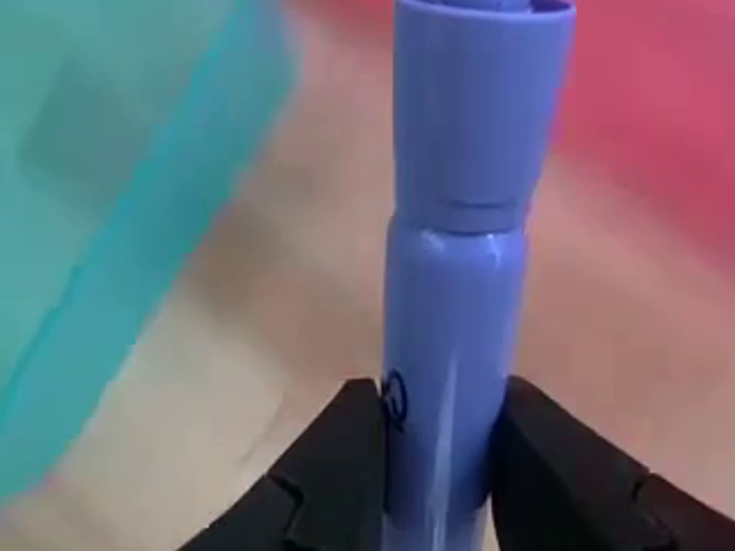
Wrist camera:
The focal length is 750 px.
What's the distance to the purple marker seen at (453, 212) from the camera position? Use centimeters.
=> 8.2 cm.
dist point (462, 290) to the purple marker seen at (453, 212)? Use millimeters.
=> 9 mm.
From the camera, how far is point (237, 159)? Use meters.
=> 0.226 m.
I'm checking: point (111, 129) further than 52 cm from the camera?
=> No.
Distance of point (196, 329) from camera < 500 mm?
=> Yes.
